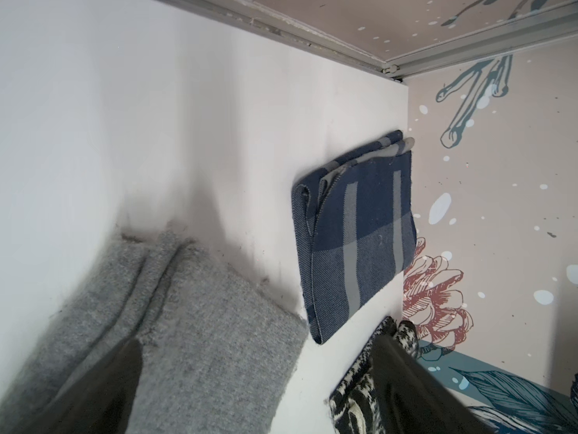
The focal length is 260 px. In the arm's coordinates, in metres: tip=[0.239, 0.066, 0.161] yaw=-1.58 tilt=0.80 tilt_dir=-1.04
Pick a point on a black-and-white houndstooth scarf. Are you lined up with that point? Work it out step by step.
Black-and-white houndstooth scarf: pixel (354, 407)
Spot straight below the gripper: (137, 257)
Gap right in the image ≈ 0.277 m
Gap up in the image ≈ -0.261 m
Image right, in the arm's axes = (cos(yaw), sin(yaw)) = (cos(-1.58), sin(-1.58)) = (-0.009, -1.000)
Image up, in the arm's axes = (-sin(yaw), cos(yaw)) = (1.000, -0.009)
Move = gap right * image right + gap up * image up = 0.277 * (-0.009, -1.000) + (-0.261) * (1.000, -0.009) = (-0.263, -0.275) m
New position = tip + move = (0.239, 0.066) + (-0.263, -0.275) = (-0.024, -0.209) m
Length of the move = sqrt((-0.263)^2 + (-0.275)^2) = 0.381 m
Lined up (within 0.02 m)? 0.381 >= 0.02, so no
